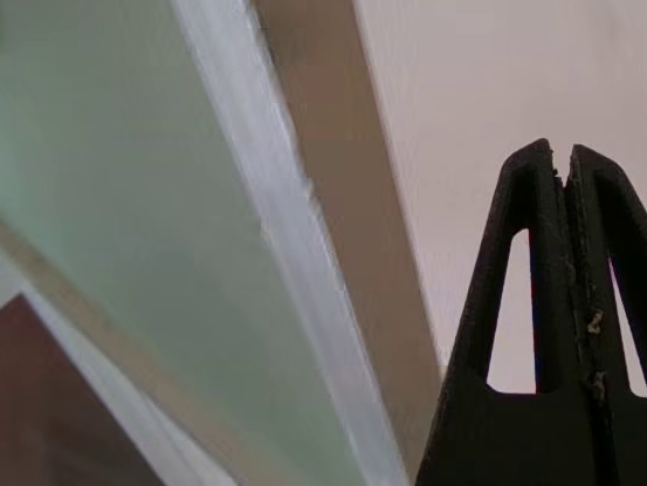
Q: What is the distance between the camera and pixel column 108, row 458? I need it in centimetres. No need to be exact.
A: 92
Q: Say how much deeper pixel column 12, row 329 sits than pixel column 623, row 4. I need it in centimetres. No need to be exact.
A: 45
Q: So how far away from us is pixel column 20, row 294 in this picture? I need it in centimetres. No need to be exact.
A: 79
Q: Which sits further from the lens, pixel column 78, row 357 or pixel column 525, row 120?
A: pixel column 78, row 357
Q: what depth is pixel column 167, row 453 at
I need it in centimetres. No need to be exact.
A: 98
